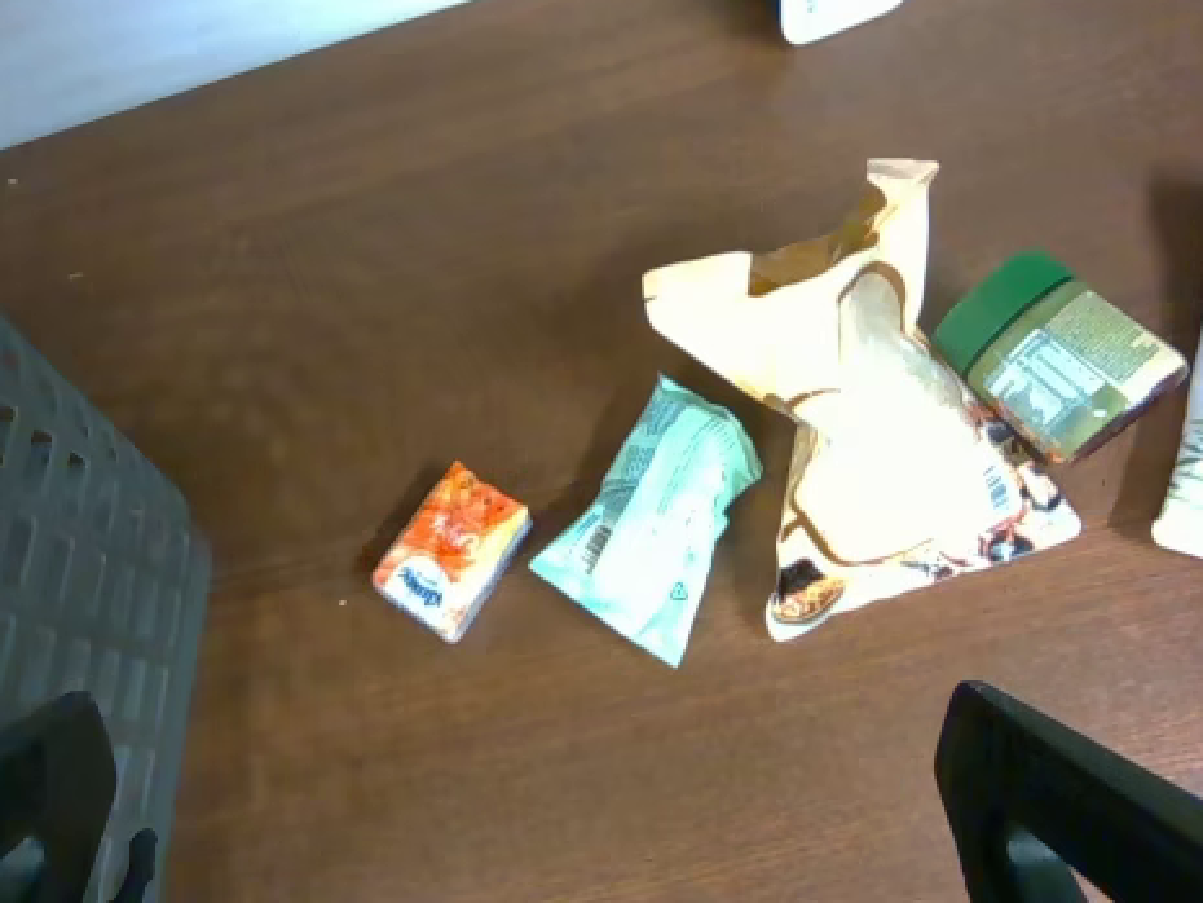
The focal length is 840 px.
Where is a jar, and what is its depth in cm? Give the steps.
Pixel: (1059, 360)
Opposite edges: (987, 282), (1128, 423)
Size in the image = √((1128 − 987)² + (423 − 282)²) = 199 px
Physical size ≈ 8.4 cm
Distance = focal length × physical size ÷ size in the image = 840 × 8.4 ÷ 199 = 35.5 cm
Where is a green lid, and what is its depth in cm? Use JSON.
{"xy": [1025, 280], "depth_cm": 37.7}
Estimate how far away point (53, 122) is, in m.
0.653
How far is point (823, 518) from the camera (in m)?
0.373
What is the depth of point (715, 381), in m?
0.456
